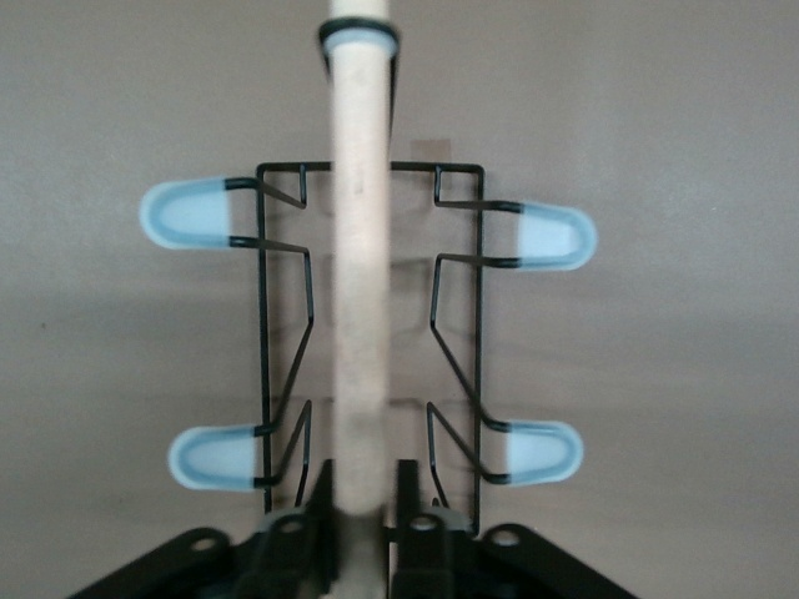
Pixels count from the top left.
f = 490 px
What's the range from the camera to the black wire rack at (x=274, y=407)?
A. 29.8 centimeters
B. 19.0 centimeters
A
